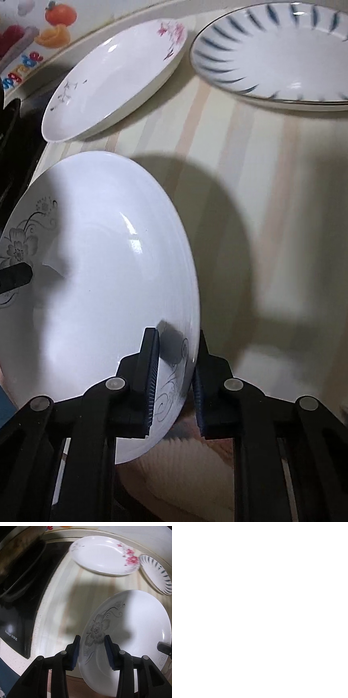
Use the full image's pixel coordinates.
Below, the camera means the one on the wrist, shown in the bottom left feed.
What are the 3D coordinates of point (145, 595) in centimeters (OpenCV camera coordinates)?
(10.5, -3.2, 11.5)

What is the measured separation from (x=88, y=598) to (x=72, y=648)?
0.15m

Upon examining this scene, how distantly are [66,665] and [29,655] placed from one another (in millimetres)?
205

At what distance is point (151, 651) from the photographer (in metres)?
0.13

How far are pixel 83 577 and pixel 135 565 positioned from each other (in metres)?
0.21

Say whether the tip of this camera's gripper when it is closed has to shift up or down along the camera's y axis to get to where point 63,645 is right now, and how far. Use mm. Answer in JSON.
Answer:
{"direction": "down", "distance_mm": 44}

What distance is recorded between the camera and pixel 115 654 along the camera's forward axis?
7.0 cm

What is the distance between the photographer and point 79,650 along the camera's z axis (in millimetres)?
94

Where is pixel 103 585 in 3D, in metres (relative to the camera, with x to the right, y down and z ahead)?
(0.049, -0.079, 0.226)

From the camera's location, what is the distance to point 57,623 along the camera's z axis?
200mm

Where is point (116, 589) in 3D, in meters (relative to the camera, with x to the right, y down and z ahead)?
(0.089, -0.069, 0.225)

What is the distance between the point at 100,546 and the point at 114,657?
1.289 feet

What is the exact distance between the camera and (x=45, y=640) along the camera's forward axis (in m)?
0.19

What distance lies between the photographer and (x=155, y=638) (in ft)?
0.45

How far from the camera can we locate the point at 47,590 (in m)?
0.22

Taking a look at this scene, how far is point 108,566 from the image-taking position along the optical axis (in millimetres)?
245

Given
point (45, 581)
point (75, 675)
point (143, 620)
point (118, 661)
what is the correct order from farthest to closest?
point (45, 581) → point (75, 675) → point (143, 620) → point (118, 661)

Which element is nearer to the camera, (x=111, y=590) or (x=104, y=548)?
(x=111, y=590)

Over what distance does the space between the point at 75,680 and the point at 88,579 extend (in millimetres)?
290

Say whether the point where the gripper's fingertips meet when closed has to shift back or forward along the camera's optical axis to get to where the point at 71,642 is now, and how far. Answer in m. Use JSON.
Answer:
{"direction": "forward", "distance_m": 0.062}

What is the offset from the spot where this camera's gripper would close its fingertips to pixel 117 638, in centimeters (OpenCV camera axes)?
(5.1, 1.2, 1.7)

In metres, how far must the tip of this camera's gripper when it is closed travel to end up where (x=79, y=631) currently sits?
0.07

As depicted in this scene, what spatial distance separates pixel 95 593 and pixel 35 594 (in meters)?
0.18

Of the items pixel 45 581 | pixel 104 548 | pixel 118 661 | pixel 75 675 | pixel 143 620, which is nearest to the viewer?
pixel 118 661

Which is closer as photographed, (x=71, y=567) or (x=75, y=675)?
(x=75, y=675)

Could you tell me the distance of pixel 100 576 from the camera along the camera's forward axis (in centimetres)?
23.3
